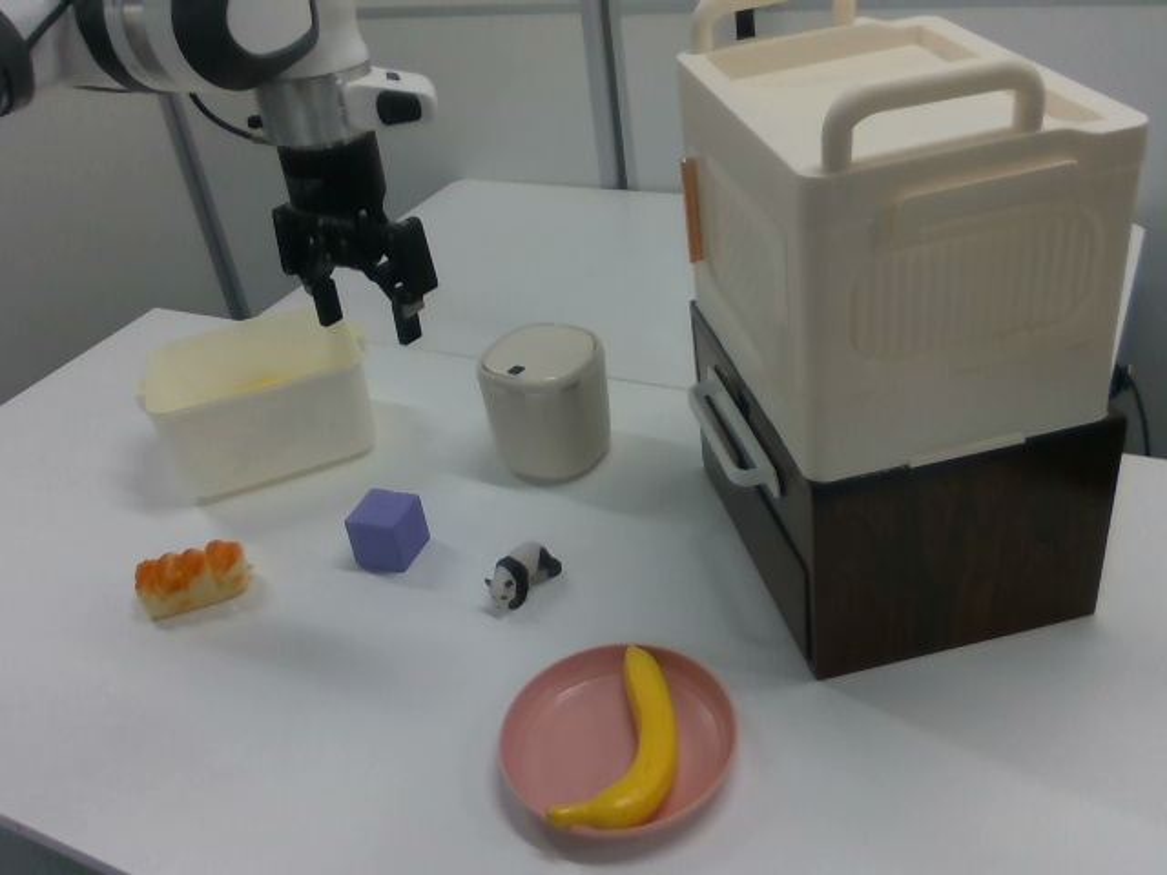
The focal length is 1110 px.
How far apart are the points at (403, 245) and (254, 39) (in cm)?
18.8
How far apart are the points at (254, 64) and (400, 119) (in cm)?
13.0
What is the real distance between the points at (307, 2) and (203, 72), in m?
0.088
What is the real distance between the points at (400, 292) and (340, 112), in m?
0.143
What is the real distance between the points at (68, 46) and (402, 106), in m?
0.223
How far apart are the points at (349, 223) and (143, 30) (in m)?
0.212
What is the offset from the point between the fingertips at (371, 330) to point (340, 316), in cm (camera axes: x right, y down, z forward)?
-3.2, -1.5, 2.7
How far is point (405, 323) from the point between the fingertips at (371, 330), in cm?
5.4
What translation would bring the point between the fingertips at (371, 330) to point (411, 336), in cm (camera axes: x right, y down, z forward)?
3.9, 0.8, -3.7
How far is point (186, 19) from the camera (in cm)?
68.0
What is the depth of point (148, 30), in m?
0.692
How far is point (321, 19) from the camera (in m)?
0.769
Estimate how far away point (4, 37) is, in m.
0.689
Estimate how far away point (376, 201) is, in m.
0.852
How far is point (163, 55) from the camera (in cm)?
69.9
